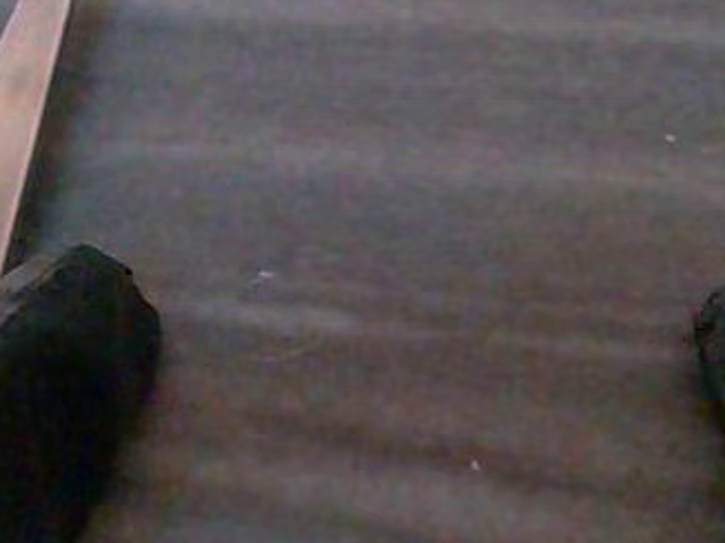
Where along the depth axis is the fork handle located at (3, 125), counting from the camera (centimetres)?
11.4 centimetres
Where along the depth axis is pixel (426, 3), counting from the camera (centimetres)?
13.5 centimetres
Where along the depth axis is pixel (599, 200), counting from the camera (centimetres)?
11.3 centimetres
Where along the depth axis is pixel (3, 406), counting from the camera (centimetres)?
6.8 centimetres
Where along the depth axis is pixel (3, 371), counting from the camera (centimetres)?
6.9 centimetres
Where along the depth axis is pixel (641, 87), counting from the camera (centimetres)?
12.5 centimetres
